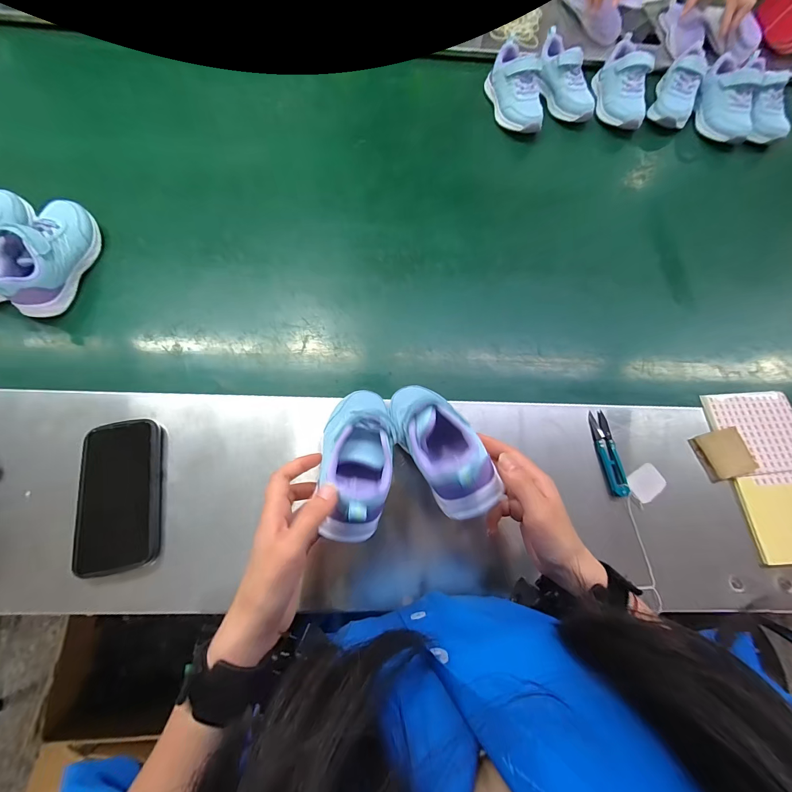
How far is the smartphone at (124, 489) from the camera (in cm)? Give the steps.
Opposite edges: (121, 421), (115, 574)
Actual span parallel to the image plane ≈ 17.3 cm
Span in pixels = √((121 − 115)² + (574 − 421)²) = 153 px
Focal length ≈ 340 px
Depth = focal length × actual span ÷ span in pixels = 340 × 17.3 ÷ 153 = 38.4 cm
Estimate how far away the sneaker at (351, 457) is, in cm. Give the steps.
Opposite edges: (363, 391), (349, 542)
Actual span parallel to the image plane ≈ 15.3 cm
Span in pixels = √((363 − 349)² + (542 − 391)²) = 152 px
Depth = focal length × actual span ÷ span in pixels = 340 × 15.3 ÷ 152 = 34.2 cm
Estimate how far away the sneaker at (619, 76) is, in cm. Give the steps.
Opposite edges: (629, 34), (612, 127)
Actual span parallel to the image plane ≈ 19.1 cm
Span in pixels = √((629 − 612)² + (127 − 34)²) = 95 px
Depth = focal length × actual span ÷ span in pixels = 340 × 19.1 ÷ 95 = 68.4 cm
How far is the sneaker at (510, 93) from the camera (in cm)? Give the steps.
Opposite edges: (509, 40), (516, 133)
Actual span parallel to the image plane ≈ 18.0 cm
Span in pixels = √((516 − 509)² + (133 − 40)²) = 93 px
Depth = focal length × actual span ÷ span in pixels = 340 × 18.0 ÷ 93 = 65.8 cm
